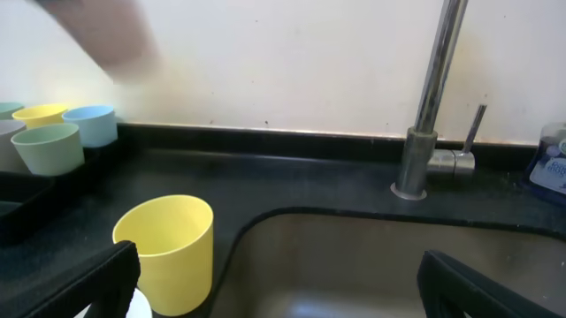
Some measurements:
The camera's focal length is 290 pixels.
Input: With 16 in more along my pointing direction, would I still be short of the tap at (432,105)?
Output: no
Input: What lateral correction lines the TCP up with the green cup at (49,145) in inches?
Output: 11.9 to the left
Input: Looking at the gripper, is the tap at (432,105) off to its left or its right?
Output: right
